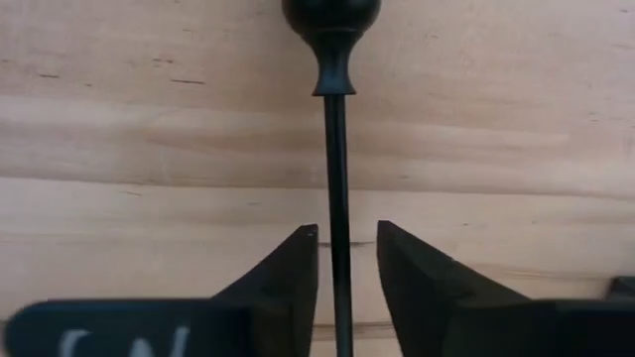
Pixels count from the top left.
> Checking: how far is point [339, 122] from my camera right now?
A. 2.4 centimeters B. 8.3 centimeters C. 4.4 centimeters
B.
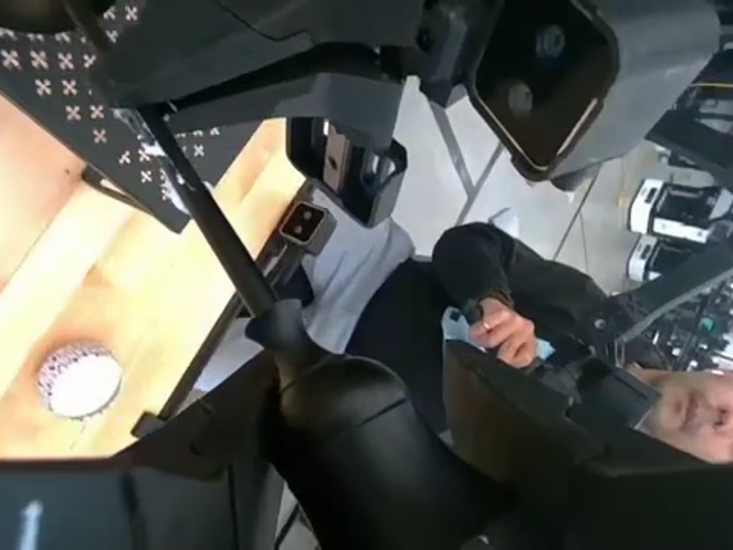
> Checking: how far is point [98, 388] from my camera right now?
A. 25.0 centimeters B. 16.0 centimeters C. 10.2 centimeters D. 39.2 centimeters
D.
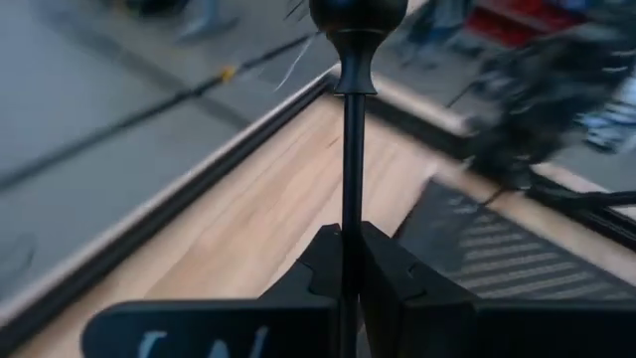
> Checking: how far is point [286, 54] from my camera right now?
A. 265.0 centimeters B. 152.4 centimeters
A.
